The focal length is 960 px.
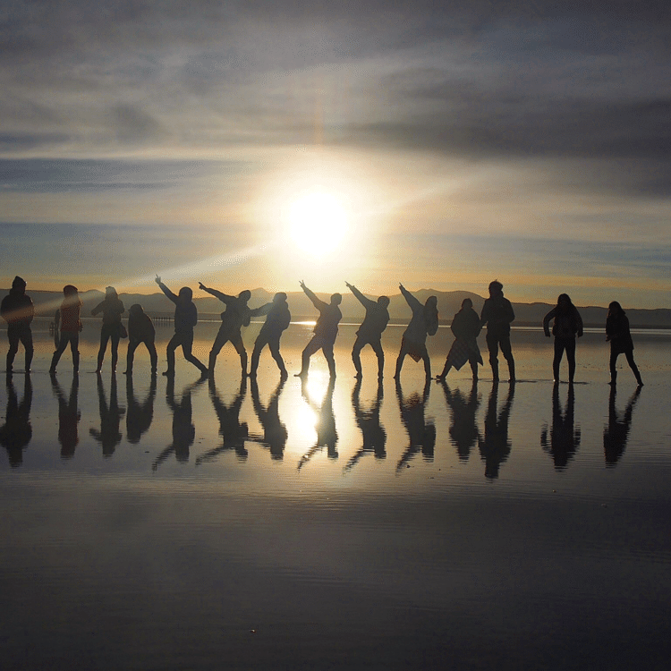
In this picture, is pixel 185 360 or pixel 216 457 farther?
pixel 185 360

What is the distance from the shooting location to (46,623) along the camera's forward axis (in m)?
4.46

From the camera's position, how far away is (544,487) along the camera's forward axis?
8.18 metres

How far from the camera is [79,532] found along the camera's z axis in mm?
6211

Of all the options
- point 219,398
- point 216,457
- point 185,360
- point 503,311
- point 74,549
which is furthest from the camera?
point 185,360

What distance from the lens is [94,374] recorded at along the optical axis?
22.2 m

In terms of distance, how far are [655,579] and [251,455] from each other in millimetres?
5155

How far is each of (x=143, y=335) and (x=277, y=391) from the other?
6.04 metres

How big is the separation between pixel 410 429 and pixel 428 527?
223 inches

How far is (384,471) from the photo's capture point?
8852 millimetres

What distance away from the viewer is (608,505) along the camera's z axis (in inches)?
292

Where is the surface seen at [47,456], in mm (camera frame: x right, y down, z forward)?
(-2846, 1199, 9516)

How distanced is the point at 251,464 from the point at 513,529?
334 cm

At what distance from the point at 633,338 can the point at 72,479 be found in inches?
2454

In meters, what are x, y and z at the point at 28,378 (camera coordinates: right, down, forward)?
(-6.47, 0.91, 20.25)

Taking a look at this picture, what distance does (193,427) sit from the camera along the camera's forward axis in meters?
12.2

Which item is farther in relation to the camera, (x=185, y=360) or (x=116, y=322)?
(x=185, y=360)

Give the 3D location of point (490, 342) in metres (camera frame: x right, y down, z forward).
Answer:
(3.52, 0.15, 21.80)

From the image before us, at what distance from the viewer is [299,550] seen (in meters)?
5.84

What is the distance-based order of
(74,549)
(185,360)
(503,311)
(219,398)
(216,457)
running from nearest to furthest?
(74,549), (216,457), (219,398), (503,311), (185,360)

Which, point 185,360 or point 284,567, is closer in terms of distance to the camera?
point 284,567

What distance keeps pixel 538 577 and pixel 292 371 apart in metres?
19.1

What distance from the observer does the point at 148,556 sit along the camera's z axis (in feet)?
18.4
